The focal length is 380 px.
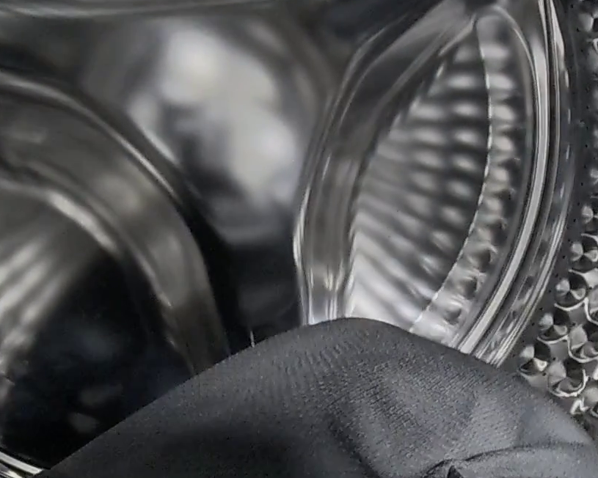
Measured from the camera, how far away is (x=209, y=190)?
17.4cm

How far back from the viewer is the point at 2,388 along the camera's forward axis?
0.17 meters

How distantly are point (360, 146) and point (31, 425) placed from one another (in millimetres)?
245

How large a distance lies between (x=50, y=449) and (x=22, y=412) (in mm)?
31

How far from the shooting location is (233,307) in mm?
169

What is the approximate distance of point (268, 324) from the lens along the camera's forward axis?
172mm

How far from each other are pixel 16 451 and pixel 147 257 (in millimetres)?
158

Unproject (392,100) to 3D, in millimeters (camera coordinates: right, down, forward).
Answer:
(48, -71, 191)

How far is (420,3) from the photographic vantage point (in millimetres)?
185

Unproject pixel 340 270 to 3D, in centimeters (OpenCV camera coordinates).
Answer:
(2.0, 1.5, 18.2)

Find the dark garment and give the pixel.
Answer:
[319,446]

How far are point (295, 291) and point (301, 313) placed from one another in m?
0.01

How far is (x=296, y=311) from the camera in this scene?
0.17 m

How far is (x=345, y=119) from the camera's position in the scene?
0.19m

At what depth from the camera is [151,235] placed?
166 millimetres

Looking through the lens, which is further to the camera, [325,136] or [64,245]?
[325,136]
